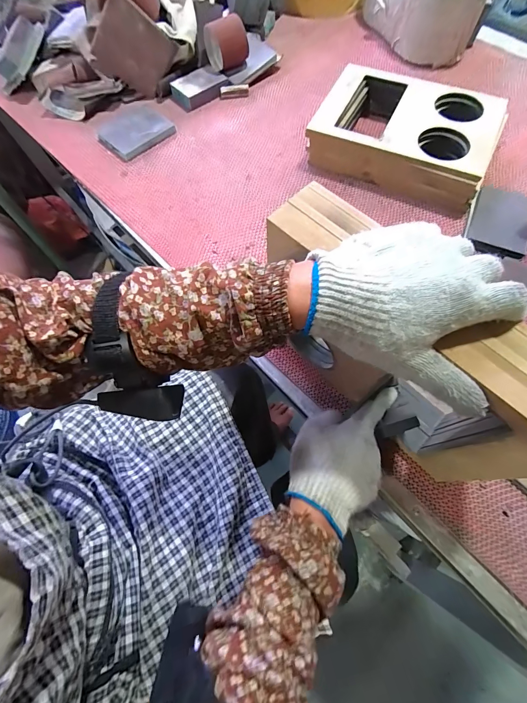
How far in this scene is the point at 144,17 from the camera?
0.560 meters

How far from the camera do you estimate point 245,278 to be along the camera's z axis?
203 millimetres

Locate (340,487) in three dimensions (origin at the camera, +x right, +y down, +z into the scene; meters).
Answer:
(0.071, 0.126, 0.292)

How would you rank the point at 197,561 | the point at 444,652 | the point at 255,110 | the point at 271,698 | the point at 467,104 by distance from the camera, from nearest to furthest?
the point at 271,698
the point at 197,561
the point at 467,104
the point at 255,110
the point at 444,652

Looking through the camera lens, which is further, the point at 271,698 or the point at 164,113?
the point at 164,113

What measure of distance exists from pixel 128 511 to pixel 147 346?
12.32 inches

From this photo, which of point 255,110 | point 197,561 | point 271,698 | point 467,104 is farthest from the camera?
point 255,110

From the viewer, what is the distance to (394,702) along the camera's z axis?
812 mm

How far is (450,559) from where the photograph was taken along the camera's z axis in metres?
0.338

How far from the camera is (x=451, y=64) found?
25.42 inches

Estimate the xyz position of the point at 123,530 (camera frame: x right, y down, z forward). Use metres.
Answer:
(-0.183, 0.234, 0.413)

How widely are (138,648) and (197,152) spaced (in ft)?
2.411

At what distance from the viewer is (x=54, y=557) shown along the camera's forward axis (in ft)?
0.682

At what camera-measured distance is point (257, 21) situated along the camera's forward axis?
688mm

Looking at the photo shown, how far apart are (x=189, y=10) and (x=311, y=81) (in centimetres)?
25.5

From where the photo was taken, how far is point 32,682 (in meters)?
0.201

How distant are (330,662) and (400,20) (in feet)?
5.302

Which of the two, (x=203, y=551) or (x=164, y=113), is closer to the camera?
(x=203, y=551)

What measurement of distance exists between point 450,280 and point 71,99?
0.807 m

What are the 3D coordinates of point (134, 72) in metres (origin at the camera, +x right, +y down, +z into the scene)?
(-0.253, -0.546, 0.618)

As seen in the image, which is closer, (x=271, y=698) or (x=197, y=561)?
(x=271, y=698)

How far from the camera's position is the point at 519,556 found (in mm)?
333

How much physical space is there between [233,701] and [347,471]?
7.15 inches
